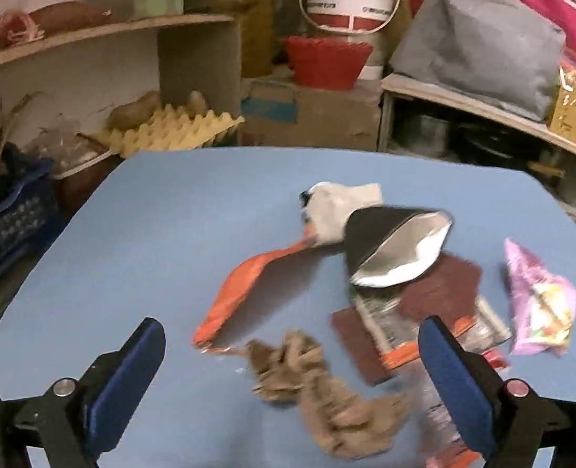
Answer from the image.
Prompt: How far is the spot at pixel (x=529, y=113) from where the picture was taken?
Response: about 63.7 centimeters

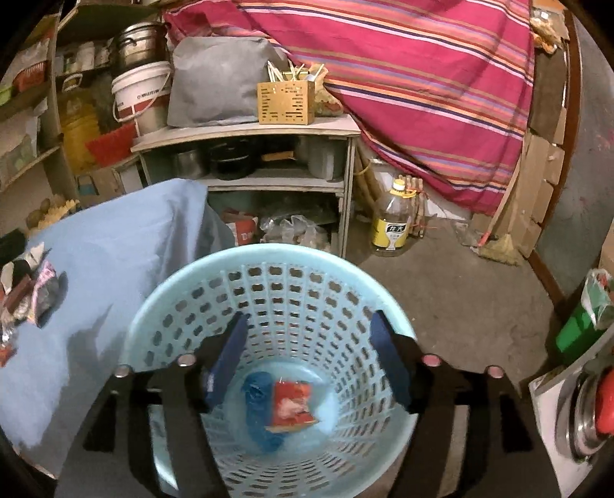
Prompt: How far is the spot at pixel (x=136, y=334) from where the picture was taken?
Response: about 15.5 centimeters

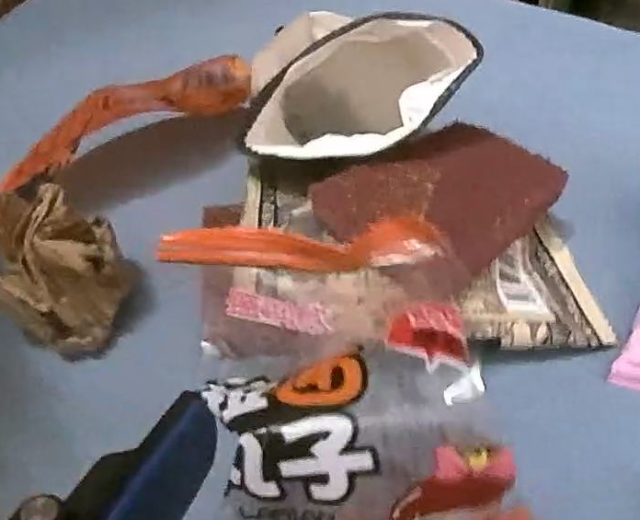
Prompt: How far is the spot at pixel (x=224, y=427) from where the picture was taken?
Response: about 10.4 centimeters

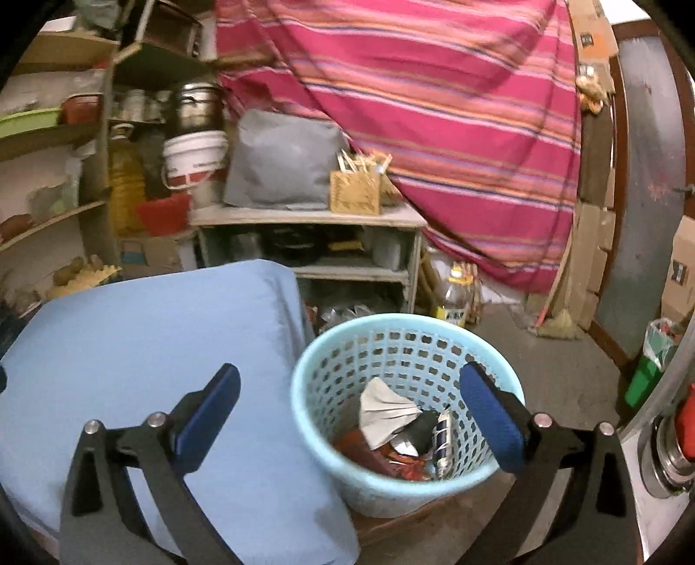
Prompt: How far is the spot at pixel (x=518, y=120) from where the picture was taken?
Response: about 84.2 centimeters

